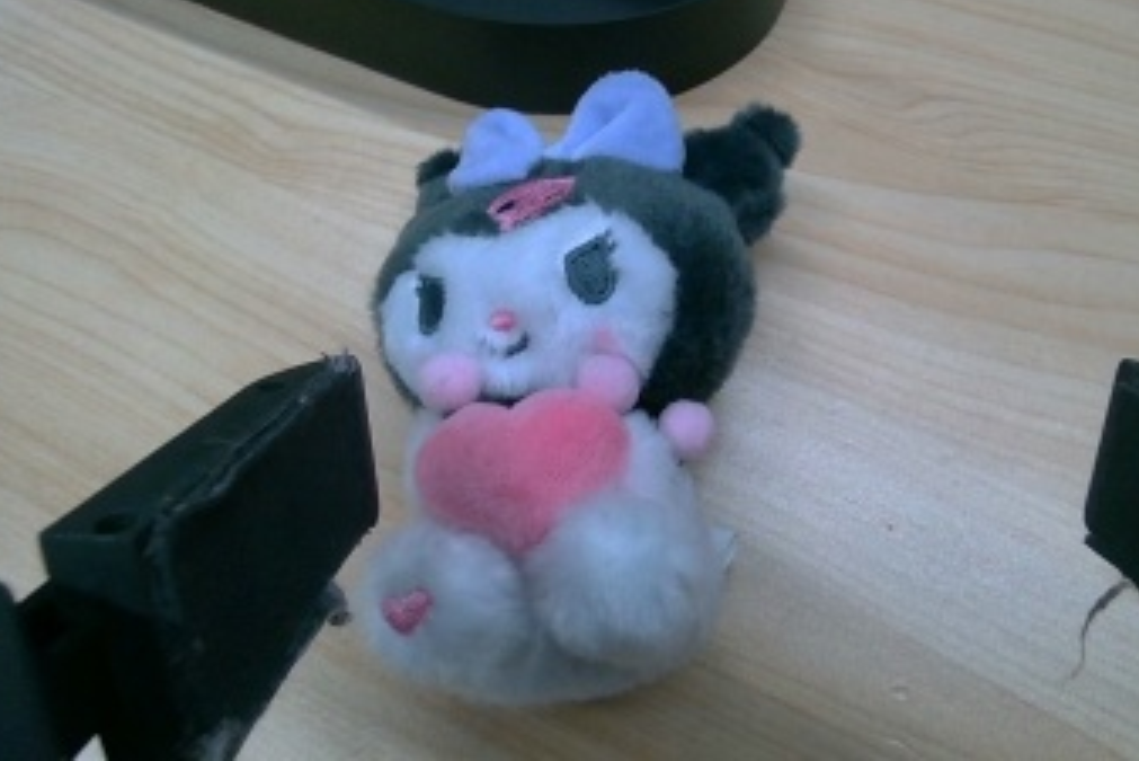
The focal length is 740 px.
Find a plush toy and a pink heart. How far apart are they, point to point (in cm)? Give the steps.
Plush toy: at (562, 299), depth: about 12.1 cm
Pink heart: at (515, 461), depth: about 10.5 cm
Difference across the image: about 2.5 cm
Depth difference = 12.1 - 10.5 = 1.6 cm
Straight-line distance = sqrt(difference across the image^2 + depth difference^2) = sqrt(2.5^2 + 1.6^2) = 3.0 cm
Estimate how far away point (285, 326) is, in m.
0.17
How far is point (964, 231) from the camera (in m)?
0.19
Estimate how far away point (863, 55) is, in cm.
22.6
